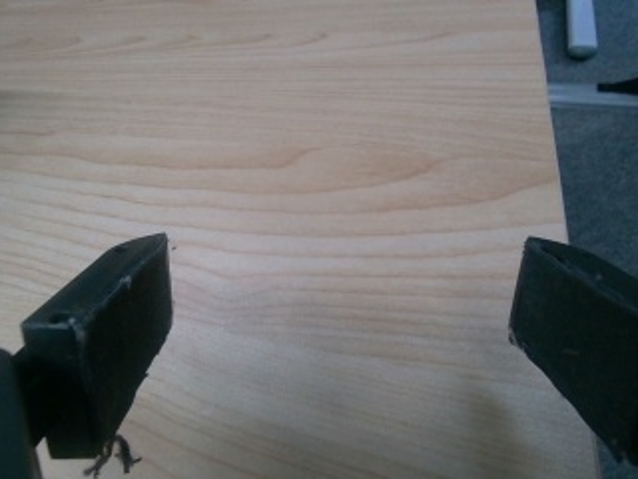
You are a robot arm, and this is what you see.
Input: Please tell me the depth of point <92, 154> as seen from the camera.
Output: 0.195 metres
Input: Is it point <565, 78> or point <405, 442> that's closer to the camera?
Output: Point <405, 442>
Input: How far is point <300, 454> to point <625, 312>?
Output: 0.077 metres
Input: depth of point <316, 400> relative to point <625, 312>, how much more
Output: 0.048 metres
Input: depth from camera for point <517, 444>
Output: 0.104 metres
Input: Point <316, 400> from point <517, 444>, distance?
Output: 0.049 metres
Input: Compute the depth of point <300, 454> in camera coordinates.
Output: 0.107 metres
